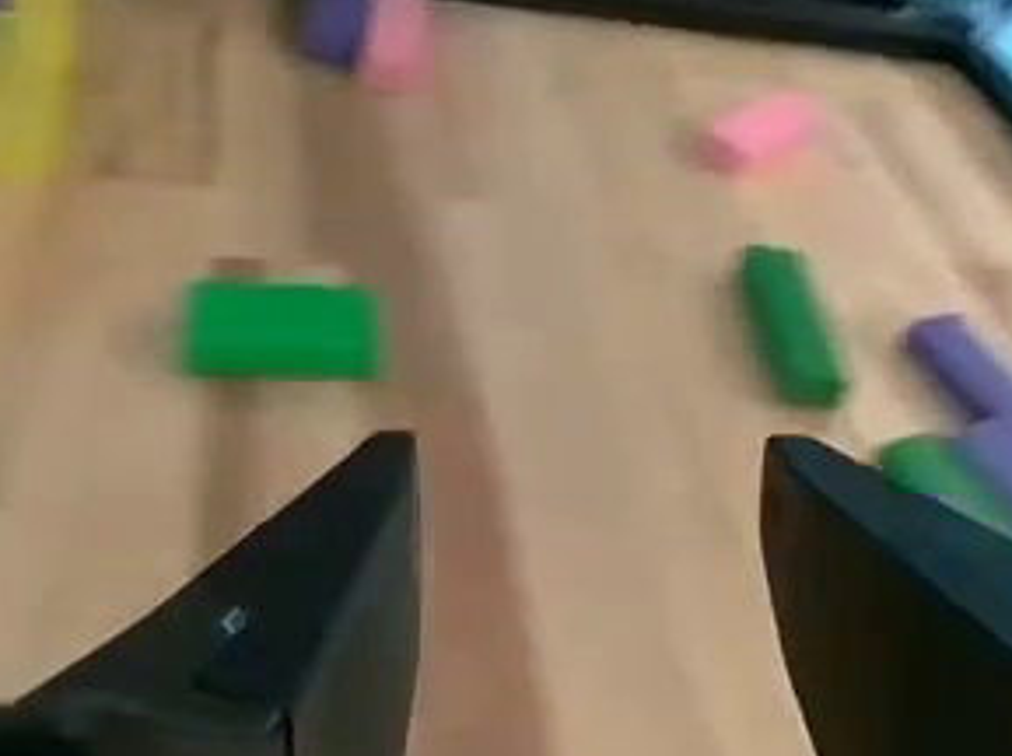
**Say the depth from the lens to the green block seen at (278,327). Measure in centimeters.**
35.0 centimeters

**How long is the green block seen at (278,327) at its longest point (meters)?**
0.057 meters

